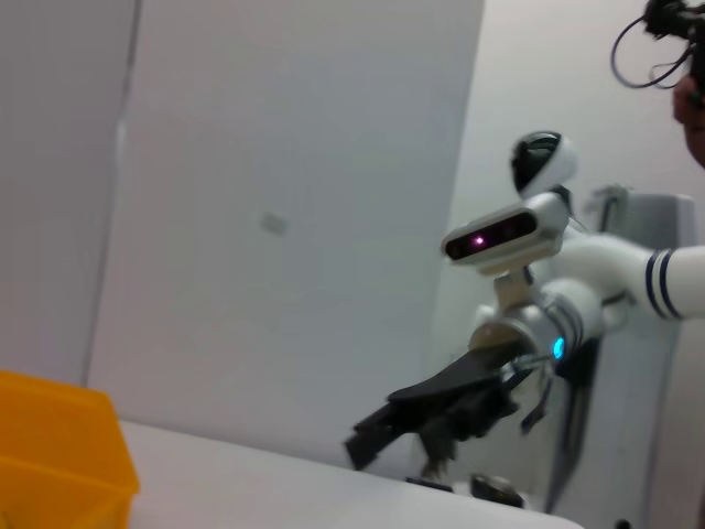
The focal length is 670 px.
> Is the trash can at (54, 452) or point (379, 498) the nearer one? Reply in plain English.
Closer: the trash can at (54, 452)
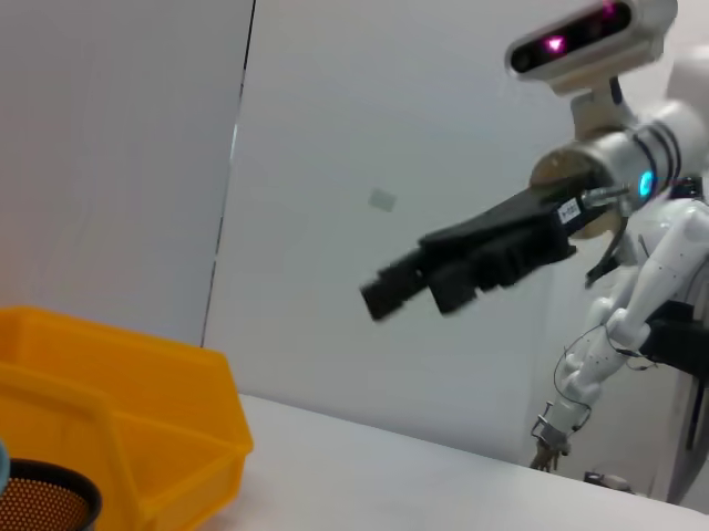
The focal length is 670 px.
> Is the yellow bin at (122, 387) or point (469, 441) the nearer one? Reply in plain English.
Closer: the yellow bin at (122, 387)
